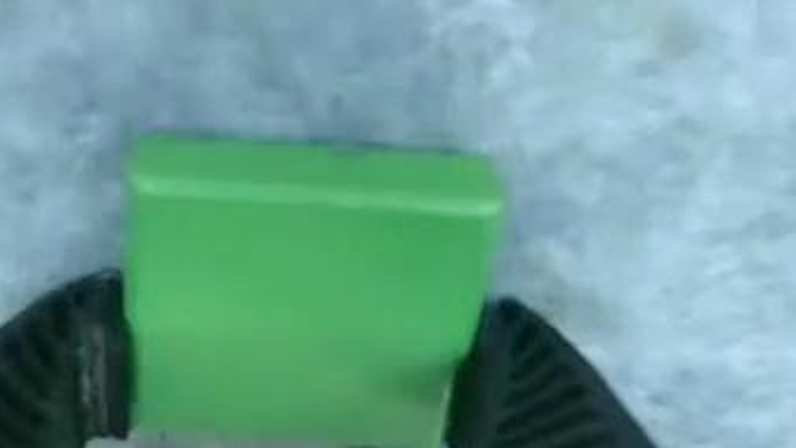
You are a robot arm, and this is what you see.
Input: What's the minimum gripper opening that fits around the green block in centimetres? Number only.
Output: 3.3
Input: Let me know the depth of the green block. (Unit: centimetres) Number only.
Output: 9.8
